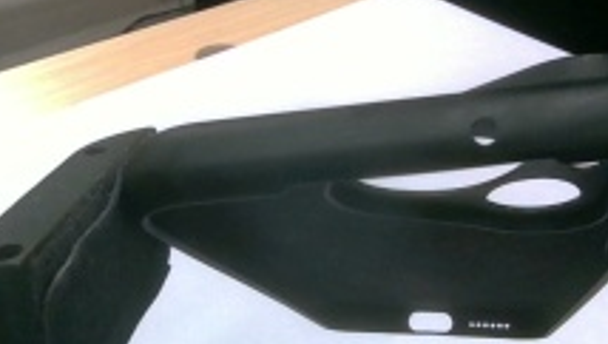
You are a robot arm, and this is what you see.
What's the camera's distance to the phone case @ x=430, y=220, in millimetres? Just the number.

95

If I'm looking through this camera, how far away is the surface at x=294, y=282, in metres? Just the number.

0.105

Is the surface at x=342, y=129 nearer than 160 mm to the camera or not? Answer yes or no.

Yes

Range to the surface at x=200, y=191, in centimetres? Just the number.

8.4

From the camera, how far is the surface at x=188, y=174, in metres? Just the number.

0.083

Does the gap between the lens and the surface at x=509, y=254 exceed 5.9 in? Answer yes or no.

No

